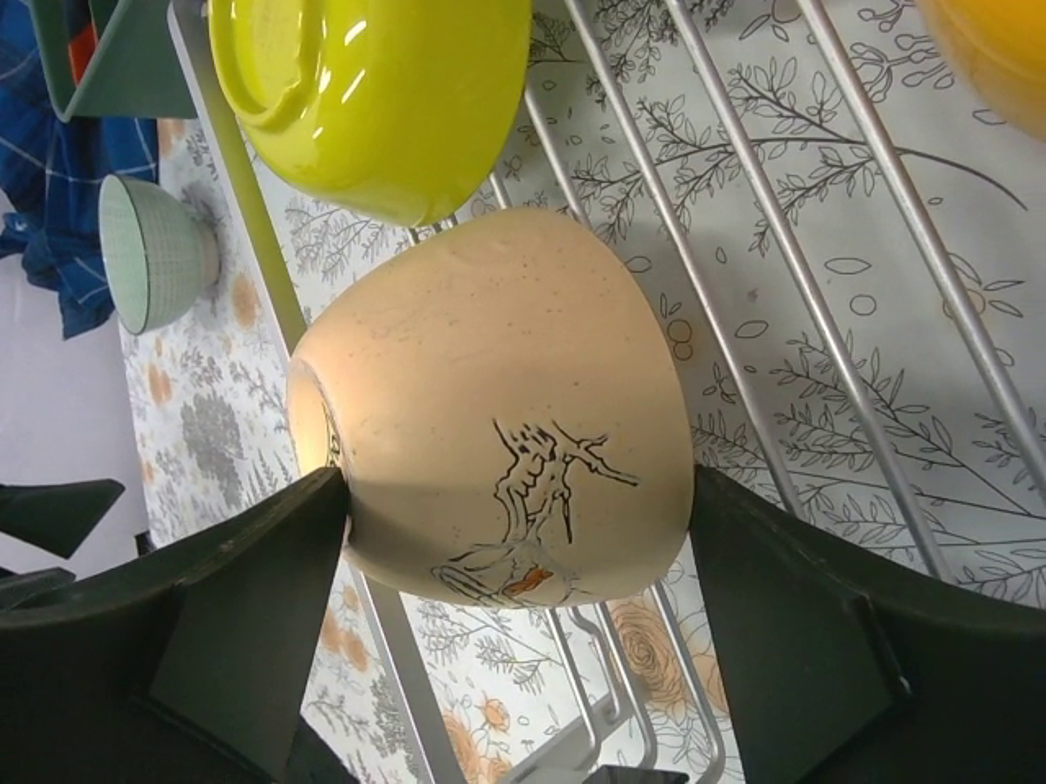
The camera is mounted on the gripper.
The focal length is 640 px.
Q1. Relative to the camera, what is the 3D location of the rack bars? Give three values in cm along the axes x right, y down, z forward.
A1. (4.8, -5.4, 13.8)

